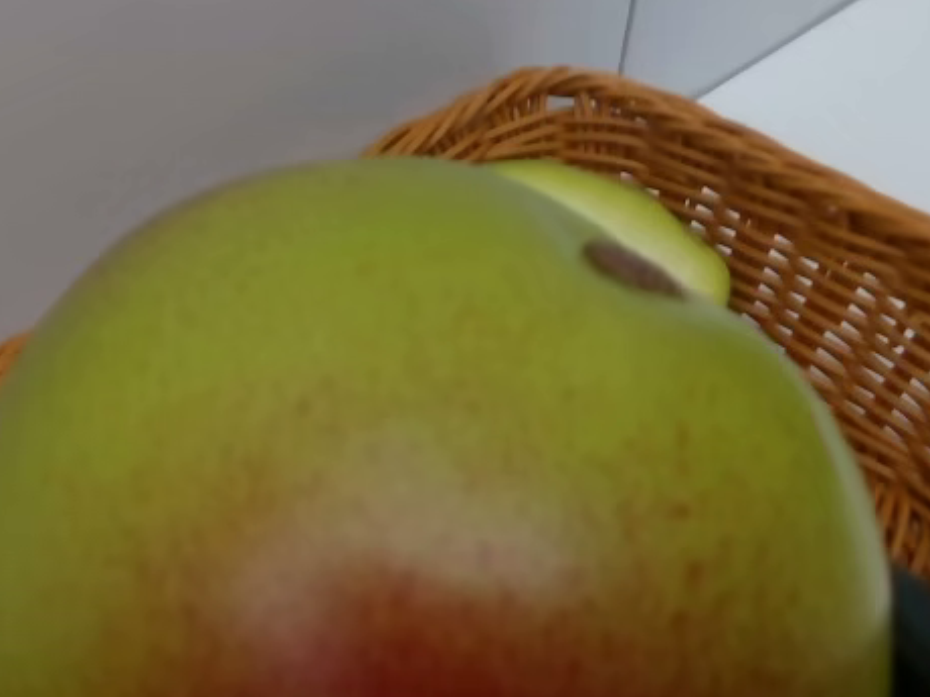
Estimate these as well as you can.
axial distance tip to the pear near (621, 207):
16.6 cm
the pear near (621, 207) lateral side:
right
